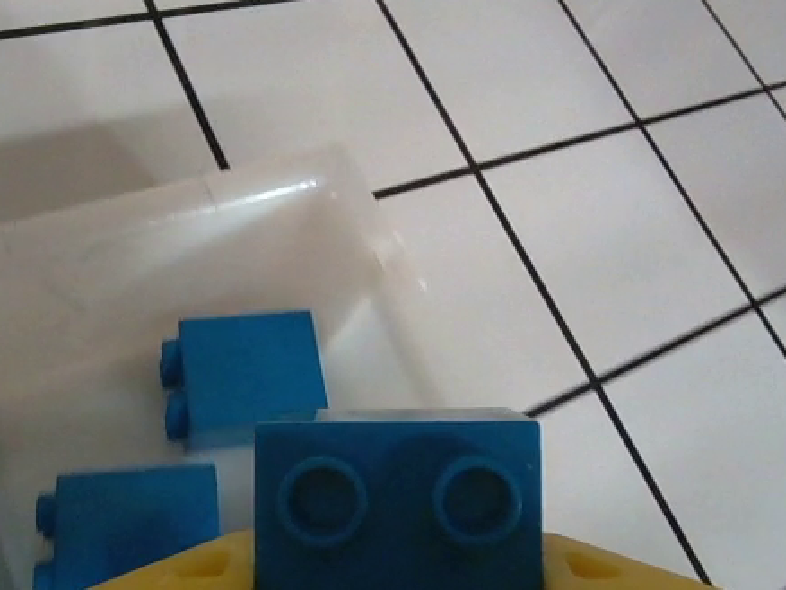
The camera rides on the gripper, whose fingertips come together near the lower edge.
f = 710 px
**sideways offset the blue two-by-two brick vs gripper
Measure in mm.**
Right 1 mm

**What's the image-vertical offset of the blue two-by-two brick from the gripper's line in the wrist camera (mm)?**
Up 11 mm

